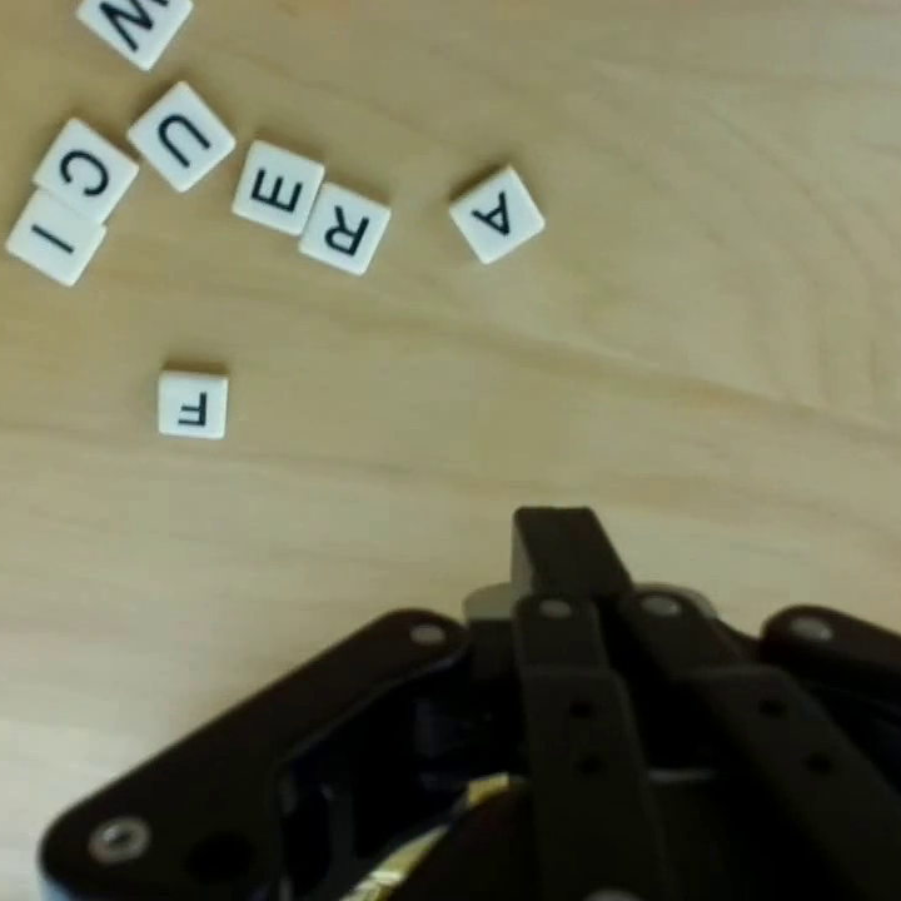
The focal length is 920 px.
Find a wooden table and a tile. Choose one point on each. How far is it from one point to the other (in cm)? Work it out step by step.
Wooden table: at (777, 377), depth ≈ 26.6 cm
Tile: at (497, 213), depth ≈ 23.1 cm
Offset in the image plane ≈ 9.3 cm
Depth offset = 26.6 - 23.1 = 3.5 cm
Total distance = √(offset in the image plane² + depth offset²) = √(9.3² + 3.5²) = 9.9 cm
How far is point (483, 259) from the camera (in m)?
0.240
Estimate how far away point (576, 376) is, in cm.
26.2
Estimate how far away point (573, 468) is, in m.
0.279
